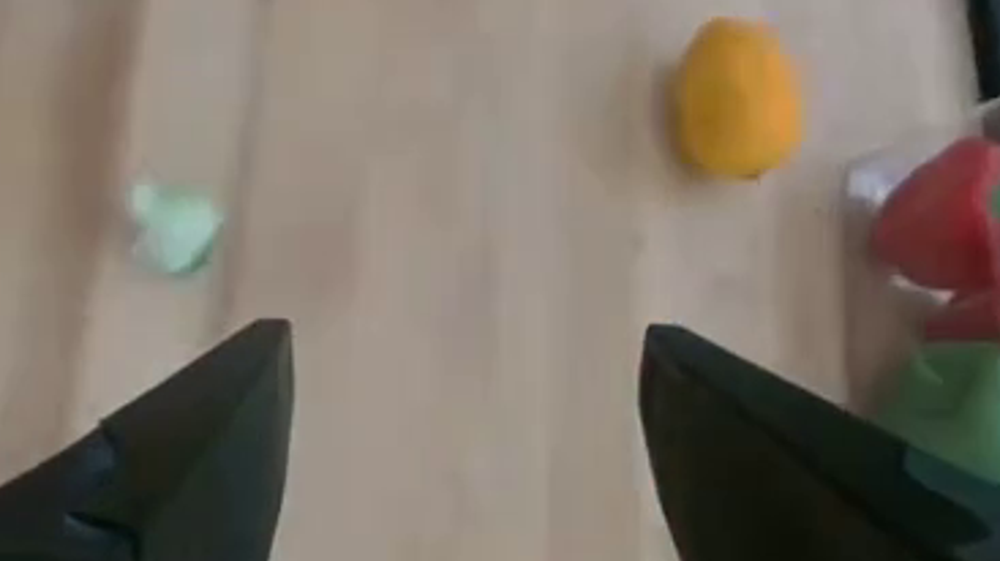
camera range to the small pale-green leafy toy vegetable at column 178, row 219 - 12.3 in
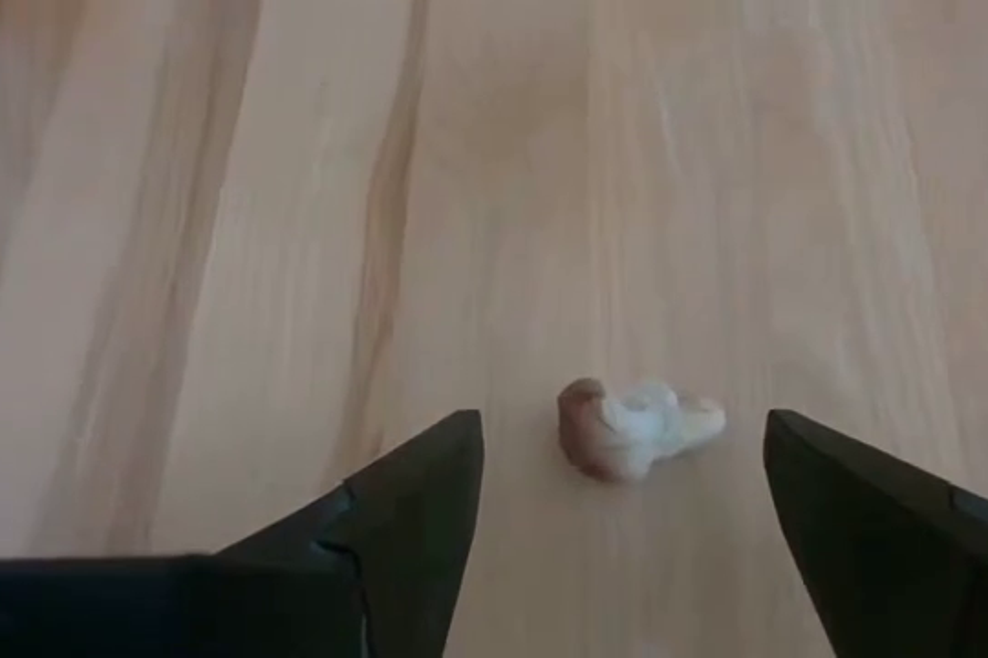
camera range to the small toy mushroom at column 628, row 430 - 4.7 in
